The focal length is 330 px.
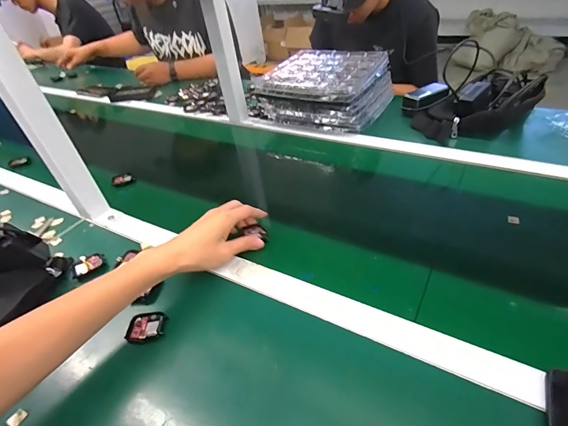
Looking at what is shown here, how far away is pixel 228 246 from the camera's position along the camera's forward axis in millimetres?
483

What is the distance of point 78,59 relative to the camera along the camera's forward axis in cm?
150.2

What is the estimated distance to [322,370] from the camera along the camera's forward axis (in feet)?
1.173

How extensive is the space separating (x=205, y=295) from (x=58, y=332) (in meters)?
0.169

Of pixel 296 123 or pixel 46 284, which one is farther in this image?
pixel 296 123

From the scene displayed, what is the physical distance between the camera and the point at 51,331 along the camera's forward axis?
35.0cm

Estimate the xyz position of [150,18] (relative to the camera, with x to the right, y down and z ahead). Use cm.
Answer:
(-50.8, -74.6, 131.1)

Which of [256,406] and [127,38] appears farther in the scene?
[127,38]

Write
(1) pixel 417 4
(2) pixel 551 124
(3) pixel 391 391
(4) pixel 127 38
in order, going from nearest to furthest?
(3) pixel 391 391 → (2) pixel 551 124 → (1) pixel 417 4 → (4) pixel 127 38

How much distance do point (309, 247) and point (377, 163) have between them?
352mm

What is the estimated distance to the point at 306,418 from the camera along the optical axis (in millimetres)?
326

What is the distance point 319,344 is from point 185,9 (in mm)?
1271

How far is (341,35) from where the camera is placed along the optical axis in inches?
44.49

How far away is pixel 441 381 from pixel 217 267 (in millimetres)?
312

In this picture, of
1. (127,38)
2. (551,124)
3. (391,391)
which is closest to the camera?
(391,391)

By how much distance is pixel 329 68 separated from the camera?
33.93 inches

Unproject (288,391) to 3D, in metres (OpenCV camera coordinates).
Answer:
(0.006, 0.187, 0.348)

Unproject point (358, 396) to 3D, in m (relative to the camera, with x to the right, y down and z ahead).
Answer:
(0.078, 0.189, 0.336)

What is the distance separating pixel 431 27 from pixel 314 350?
3.618 feet

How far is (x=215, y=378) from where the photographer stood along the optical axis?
379 millimetres

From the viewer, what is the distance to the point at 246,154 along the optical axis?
0.975m

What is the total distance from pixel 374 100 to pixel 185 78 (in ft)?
2.644

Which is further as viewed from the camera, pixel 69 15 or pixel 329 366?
pixel 69 15
